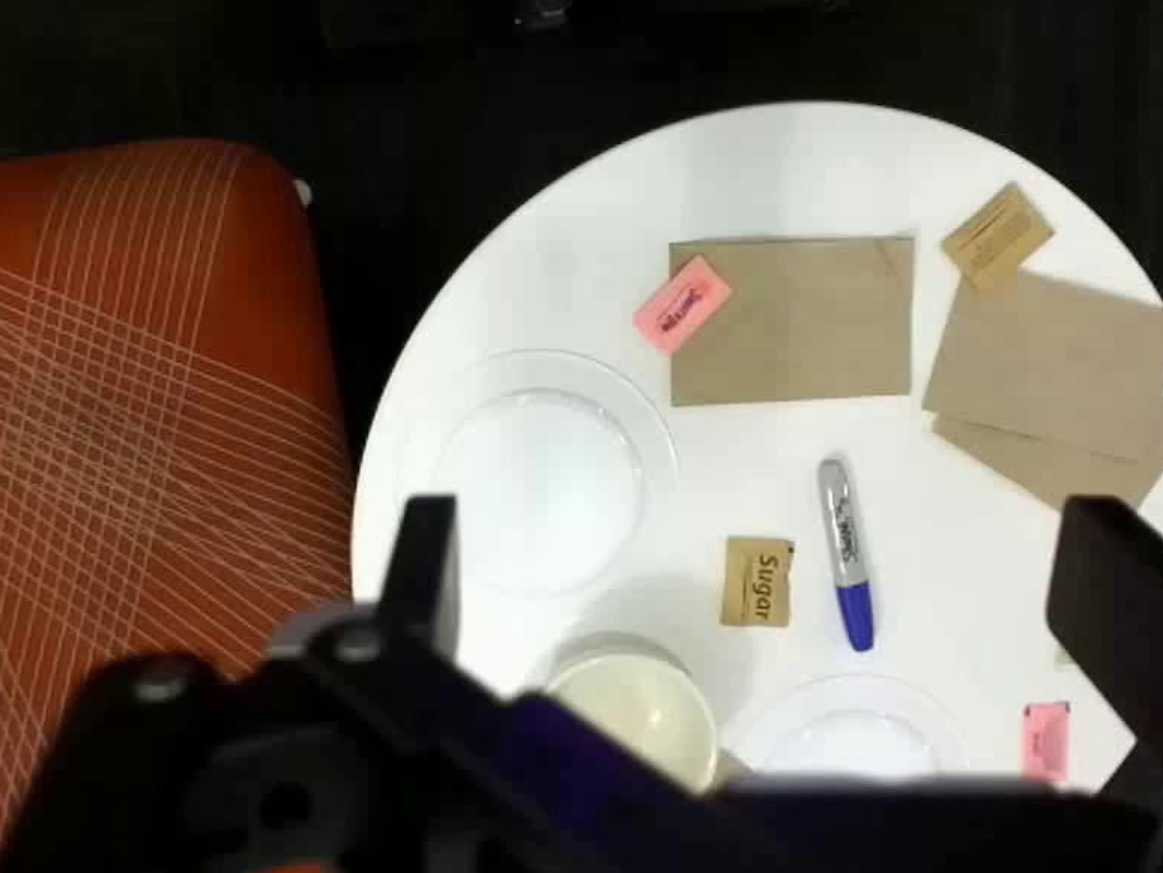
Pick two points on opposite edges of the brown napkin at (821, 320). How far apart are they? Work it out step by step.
True size: about 13.5 cm
Opposite edges: (706, 322), (909, 319)
Apparent size = sqrt((909 - 706)^2 + (322 - 319)^2) = 203 px
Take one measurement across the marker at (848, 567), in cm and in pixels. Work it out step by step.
True size: about 13.7 cm
Opposite edges: (828, 458), (864, 651)
Apparent size = sqrt((864 - 828)^2 + (651 - 458)^2) = 196 px
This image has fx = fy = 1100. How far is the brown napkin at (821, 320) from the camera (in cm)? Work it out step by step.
Distance from the camera = focal length * true size / apparent size = 1100 * 13.5 / 203 = 73.2 cm
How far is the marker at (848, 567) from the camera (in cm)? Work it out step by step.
Distance from the camera = focal length * true size / apparent size = 1100 * 13.7 / 196 = 76.9 cm
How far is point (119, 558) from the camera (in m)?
0.983
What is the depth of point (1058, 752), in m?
0.795
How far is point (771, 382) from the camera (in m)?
0.723
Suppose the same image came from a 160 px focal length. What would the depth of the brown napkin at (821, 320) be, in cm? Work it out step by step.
Distance from the camera = focal length * true size / apparent size = 160 * 13.5 / 203 = 10.6 cm
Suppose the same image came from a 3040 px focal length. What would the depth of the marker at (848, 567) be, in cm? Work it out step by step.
Distance from the camera = focal length * true size / apparent size = 3040 * 13.7 / 196 = 212.5 cm
